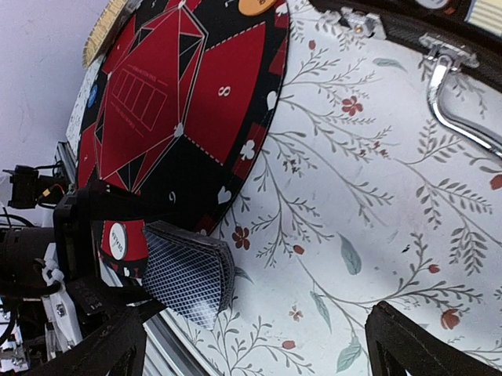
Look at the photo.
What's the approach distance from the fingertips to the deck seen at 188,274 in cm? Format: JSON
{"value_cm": 7.9}
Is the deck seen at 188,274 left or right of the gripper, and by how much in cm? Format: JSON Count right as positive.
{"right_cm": -4.8}
